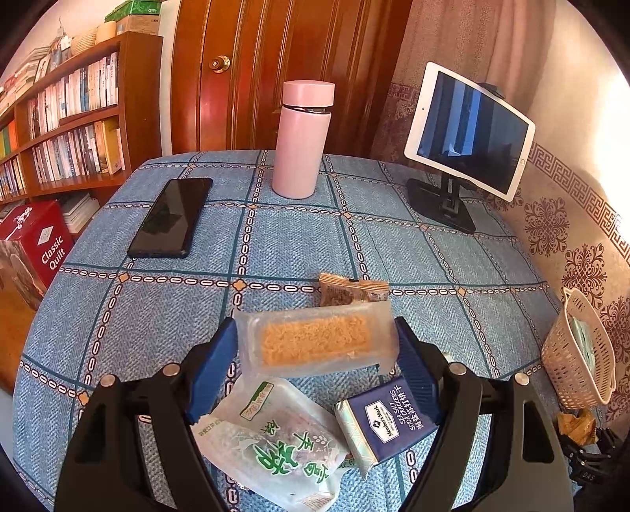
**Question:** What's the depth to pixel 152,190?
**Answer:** About 0.303 m.

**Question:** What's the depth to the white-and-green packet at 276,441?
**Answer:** About 0.107 m.

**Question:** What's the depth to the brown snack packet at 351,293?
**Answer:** About 0.203 m.

